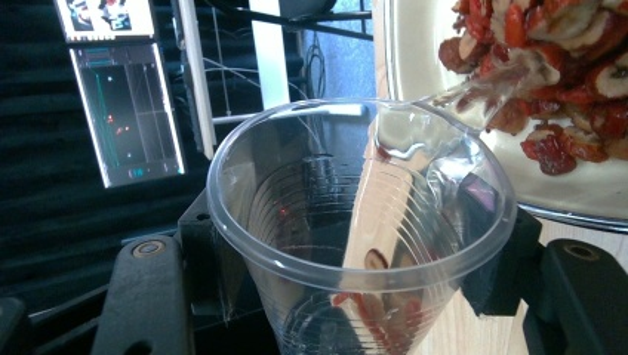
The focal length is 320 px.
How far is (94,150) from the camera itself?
5.521 ft

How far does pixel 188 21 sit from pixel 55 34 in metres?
0.83

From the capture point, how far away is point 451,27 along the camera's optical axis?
0.16m

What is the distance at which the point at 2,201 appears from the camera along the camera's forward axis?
1.61 m

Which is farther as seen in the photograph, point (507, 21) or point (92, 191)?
point (92, 191)

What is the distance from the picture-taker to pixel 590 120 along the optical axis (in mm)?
103

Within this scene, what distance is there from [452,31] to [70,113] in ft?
6.49

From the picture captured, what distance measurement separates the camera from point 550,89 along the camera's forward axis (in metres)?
0.10

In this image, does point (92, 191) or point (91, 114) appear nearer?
point (91, 114)

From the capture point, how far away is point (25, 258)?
1707mm

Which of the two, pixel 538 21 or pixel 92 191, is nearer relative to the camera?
pixel 538 21

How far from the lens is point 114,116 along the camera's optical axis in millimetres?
1546

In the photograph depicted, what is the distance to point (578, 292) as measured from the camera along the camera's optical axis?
5.6cm

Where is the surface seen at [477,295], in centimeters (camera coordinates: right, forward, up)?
(4.2, 8.3, -3.0)

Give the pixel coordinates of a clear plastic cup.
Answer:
(360, 222)

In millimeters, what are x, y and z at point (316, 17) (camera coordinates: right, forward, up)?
(6, 887, 446)

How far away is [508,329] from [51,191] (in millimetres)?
2075

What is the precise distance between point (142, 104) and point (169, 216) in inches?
26.55
